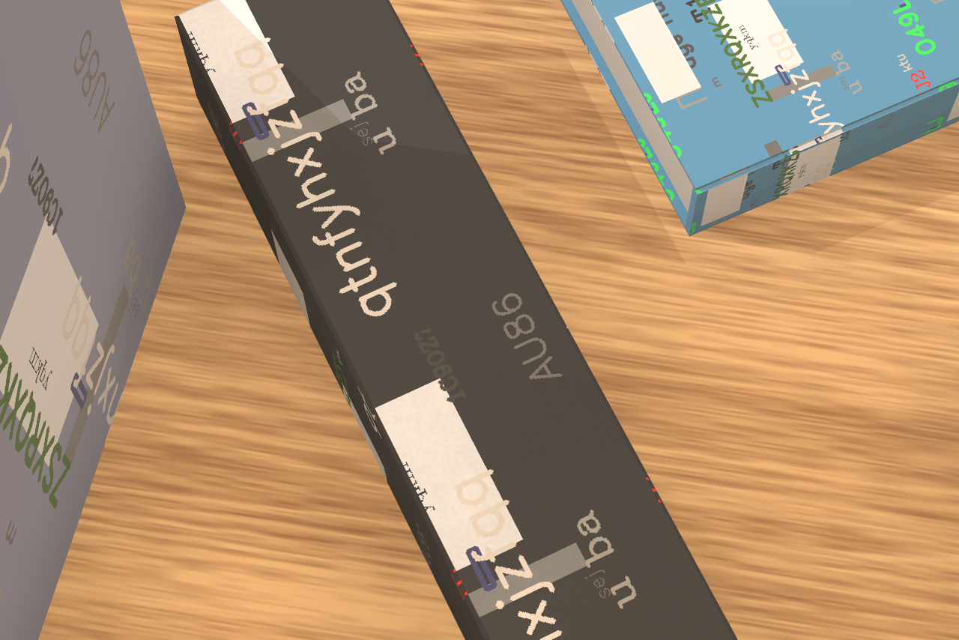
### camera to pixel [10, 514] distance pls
Approximately 37.9 centimetres.

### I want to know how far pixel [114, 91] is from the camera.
Maybe 38.2 centimetres.

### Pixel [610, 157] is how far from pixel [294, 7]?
I get 7.7 centimetres.

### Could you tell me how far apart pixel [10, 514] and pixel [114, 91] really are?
I'd say 7.9 centimetres.

